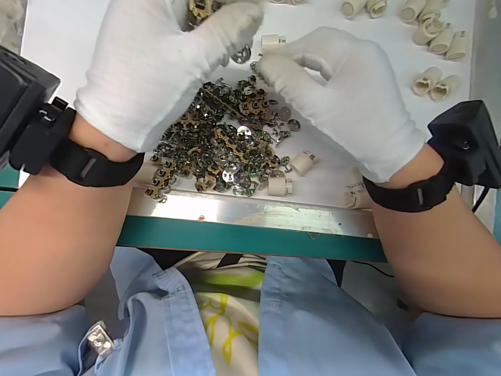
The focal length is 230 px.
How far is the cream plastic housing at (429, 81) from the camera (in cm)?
27.4
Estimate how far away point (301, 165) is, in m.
0.250
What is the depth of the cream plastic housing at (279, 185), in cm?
25.4
